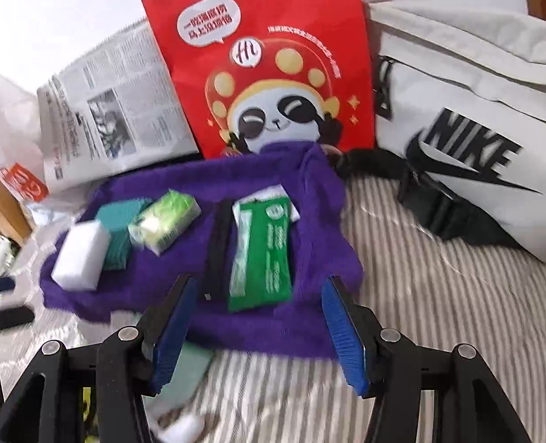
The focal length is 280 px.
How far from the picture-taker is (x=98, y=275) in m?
0.258

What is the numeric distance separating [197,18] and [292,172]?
8.22 inches

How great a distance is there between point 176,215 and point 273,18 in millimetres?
235

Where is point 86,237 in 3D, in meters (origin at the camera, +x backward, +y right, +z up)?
(-0.262, -0.212, -0.021)

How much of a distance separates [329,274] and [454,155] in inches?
6.16

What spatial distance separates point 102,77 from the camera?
28.5cm

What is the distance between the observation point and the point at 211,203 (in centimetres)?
32.6

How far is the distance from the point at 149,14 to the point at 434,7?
0.976 feet

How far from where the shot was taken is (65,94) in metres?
0.302

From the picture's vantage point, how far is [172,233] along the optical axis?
0.284m

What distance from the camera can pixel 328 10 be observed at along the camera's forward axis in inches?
8.02

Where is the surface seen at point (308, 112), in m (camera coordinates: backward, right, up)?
(-0.286, 0.040, 0.120)

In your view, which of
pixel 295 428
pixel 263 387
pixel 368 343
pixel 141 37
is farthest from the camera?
pixel 141 37

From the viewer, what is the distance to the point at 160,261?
27.7 cm

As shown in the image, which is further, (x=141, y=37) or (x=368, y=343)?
(x=141, y=37)

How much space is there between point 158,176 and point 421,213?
0.331 metres

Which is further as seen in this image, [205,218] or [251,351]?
[205,218]

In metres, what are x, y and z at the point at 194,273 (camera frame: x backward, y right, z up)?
(-0.256, -0.075, -0.051)

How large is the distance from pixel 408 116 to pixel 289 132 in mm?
136

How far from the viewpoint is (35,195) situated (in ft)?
1.157

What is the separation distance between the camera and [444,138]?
0.671ft

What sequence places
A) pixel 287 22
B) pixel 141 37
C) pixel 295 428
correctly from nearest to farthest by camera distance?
pixel 295 428 → pixel 287 22 → pixel 141 37
